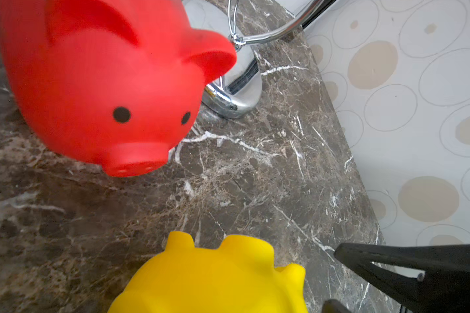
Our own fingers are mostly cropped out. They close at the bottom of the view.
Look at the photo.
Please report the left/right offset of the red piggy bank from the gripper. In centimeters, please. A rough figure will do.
4 cm left
